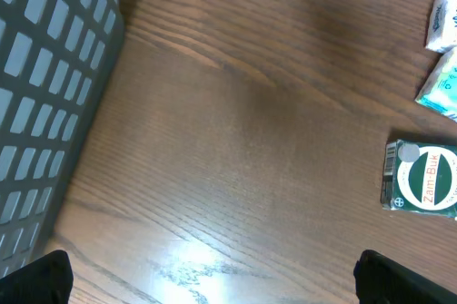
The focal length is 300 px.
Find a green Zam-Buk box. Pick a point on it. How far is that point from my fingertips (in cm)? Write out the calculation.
Where the fingertips would meet: pixel (206, 268), depth ≈ 9.5 cm
Green Zam-Buk box: pixel (427, 168), depth ≈ 25.6 cm
Ahead = object depth − fingertip depth = 25.6 − 9.5 = 16.1 cm
Right of the fingertips ≈ 19.2 cm
Down from the fingertips ≈ -3.0 cm
Straight-line distance = √(ahead² + right² + down²) = √(16.1² + 19.2² + (-3.0)²) = 25.2 cm
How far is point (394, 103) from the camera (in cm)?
28.5
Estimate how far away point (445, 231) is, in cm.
27.4
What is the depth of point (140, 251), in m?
0.311
